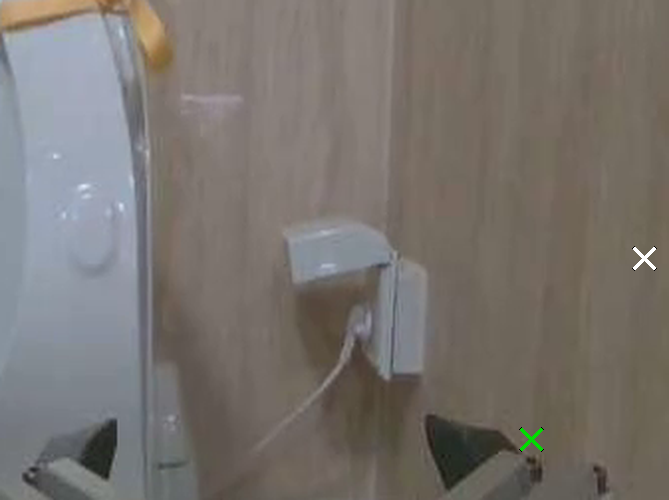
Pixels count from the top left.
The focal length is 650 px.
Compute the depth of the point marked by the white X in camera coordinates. approximately 39.1 centimeters
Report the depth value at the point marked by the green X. approximately 50.4 centimeters
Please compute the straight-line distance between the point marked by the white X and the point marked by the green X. approximately 15.6 centimeters
